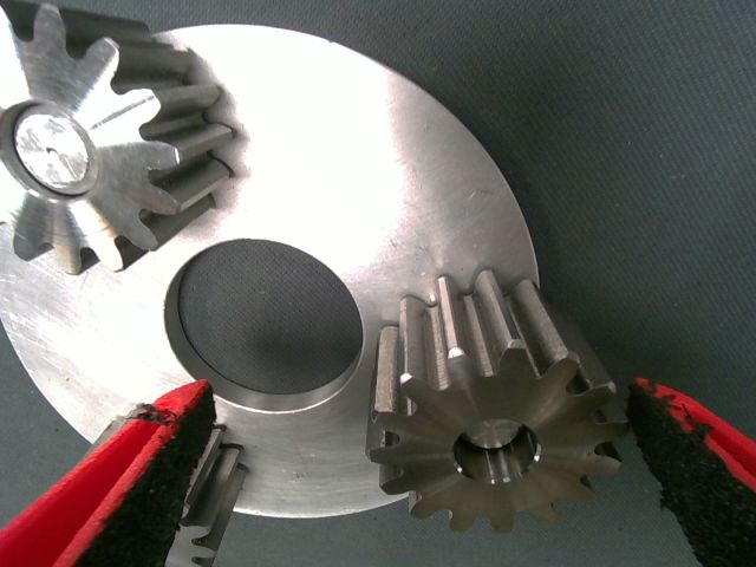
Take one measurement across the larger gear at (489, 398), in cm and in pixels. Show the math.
Actual span ≈ 4.6 cm
Endpoints: (370, 459), (587, 350)
Span in the image = √((587 - 370)² + (459 - 350)²) = 243 px
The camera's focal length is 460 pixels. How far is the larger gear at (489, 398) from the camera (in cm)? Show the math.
Depth = focal length × actual span / span in the image = 460 × 4.6 / 243 = 8.7 cm
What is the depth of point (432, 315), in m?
0.10
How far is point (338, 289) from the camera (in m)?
0.11
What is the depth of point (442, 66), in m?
0.09
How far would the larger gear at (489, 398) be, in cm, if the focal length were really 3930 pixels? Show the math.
Depth = focal length × actual span / span in the image = 3930 × 4.6 / 243 = 74.4 cm
